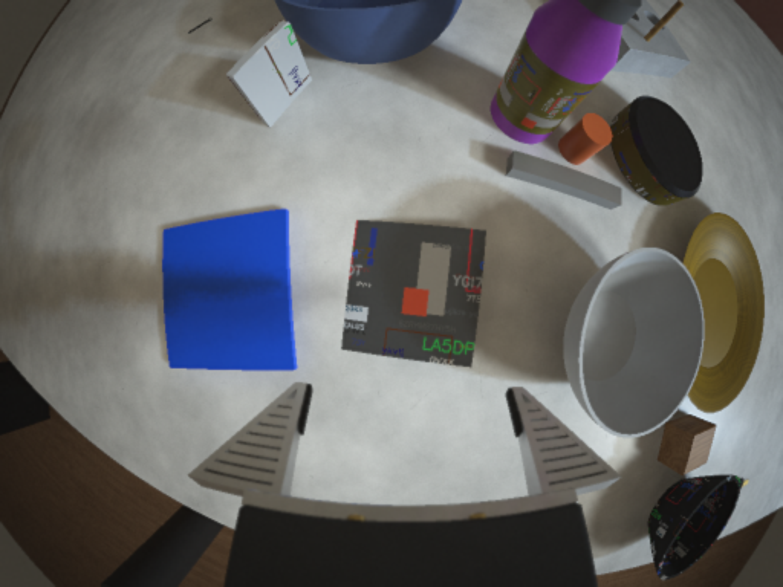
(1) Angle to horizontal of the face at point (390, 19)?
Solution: 88 deg.
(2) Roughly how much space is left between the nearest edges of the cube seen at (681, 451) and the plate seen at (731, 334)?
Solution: 0.6 centimeters.
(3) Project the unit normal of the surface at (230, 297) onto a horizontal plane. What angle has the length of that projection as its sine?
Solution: 0 deg.
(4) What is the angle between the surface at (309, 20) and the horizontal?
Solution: 87 deg.
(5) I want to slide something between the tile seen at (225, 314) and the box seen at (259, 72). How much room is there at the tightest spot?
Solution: 6.3 centimeters.
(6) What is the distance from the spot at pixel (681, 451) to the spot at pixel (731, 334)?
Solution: 13.1 centimeters.
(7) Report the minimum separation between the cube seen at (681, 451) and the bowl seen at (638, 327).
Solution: 6.4 centimeters.
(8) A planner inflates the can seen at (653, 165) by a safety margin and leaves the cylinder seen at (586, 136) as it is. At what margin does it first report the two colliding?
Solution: 2.5 centimeters.
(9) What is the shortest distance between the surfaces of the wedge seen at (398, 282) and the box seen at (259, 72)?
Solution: 9.4 centimeters.
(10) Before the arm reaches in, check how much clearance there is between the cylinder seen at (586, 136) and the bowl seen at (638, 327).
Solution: 6.8 centimeters.
